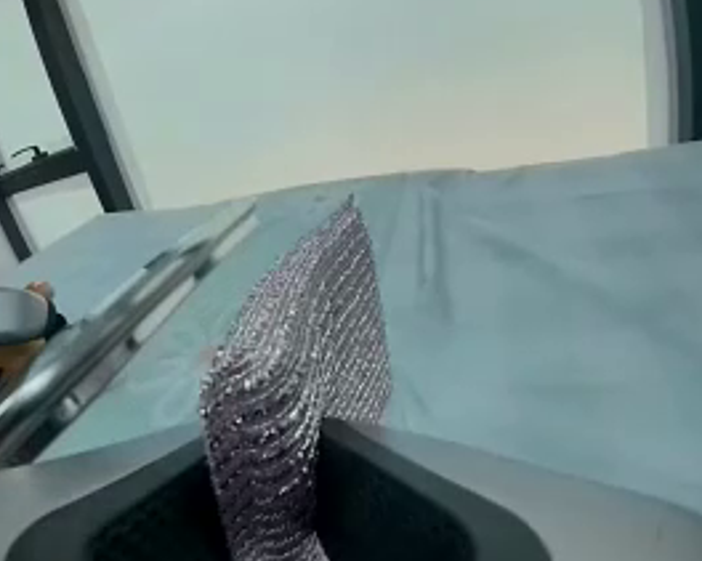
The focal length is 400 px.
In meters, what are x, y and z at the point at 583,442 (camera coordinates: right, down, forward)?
(0.129, 0.090, 0.209)

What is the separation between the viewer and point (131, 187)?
129.6 centimetres

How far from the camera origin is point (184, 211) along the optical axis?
77.7cm

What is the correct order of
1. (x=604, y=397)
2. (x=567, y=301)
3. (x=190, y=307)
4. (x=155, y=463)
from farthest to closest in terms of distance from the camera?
(x=190, y=307) > (x=567, y=301) > (x=604, y=397) > (x=155, y=463)

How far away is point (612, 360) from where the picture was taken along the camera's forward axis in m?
0.250

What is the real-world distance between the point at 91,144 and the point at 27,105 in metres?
0.513

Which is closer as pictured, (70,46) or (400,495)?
(400,495)

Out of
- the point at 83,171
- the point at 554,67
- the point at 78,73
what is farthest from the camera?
the point at 83,171

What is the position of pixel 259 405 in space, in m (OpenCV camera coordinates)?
(-0.017, 0.025, 0.077)

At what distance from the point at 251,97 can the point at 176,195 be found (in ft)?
1.567

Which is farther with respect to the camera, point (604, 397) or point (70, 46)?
point (70, 46)

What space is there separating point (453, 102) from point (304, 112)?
1.245 ft

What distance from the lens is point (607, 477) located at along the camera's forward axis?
0.188 m

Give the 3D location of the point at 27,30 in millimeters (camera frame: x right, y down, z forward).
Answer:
(-1184, -913, 1013)

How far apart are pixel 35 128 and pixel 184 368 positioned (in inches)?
64.93

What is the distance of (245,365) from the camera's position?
0.079 meters

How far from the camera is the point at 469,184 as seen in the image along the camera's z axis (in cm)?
55.6

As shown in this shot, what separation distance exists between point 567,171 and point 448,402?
41.4 cm

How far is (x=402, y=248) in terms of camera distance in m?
0.446

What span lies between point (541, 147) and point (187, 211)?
80.9 cm

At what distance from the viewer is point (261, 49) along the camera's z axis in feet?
2.988

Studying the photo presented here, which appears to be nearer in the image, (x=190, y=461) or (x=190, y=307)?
(x=190, y=461)

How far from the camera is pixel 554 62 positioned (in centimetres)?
76.8
